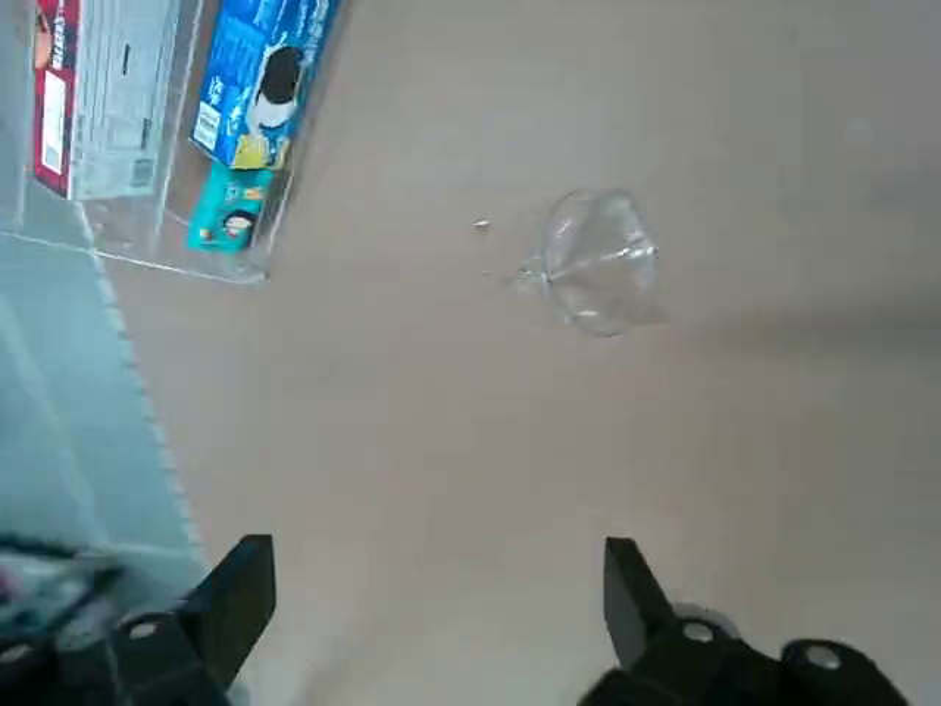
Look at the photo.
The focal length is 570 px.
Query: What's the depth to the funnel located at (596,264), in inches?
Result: 19 in
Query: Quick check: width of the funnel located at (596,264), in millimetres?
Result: 103 mm
